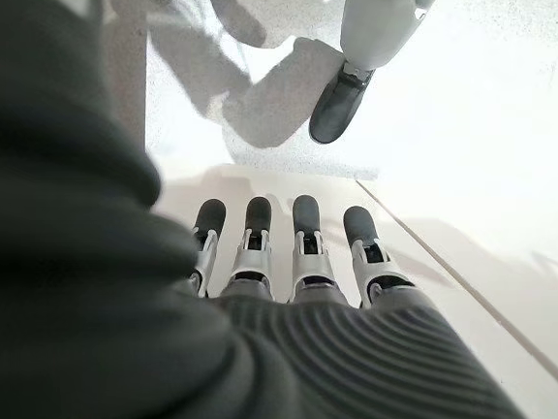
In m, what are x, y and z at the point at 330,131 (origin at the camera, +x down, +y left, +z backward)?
(-0.131, -0.086, -0.491)

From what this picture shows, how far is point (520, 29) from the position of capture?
45.3 cm

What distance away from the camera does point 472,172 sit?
49.7 centimetres

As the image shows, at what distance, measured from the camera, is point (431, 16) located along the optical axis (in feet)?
1.52

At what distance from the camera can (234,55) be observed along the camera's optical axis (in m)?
0.49

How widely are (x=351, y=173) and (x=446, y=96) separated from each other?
184 millimetres

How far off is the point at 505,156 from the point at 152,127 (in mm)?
599

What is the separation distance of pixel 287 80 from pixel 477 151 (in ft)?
1.08

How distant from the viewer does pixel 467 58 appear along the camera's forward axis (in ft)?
1.54

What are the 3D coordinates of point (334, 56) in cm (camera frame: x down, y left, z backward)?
(-24.4, -8.8, -47.3)

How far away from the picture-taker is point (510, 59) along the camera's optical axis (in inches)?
18.19

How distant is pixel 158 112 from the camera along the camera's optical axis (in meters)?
0.52

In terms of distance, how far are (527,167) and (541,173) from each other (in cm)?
2.3

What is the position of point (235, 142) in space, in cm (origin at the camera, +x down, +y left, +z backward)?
(-12.2, 7.8, -51.7)

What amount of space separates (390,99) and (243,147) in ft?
0.84

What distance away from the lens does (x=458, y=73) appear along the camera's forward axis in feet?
1.55

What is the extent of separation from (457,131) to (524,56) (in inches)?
5.42

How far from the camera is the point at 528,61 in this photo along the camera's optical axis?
0.46m
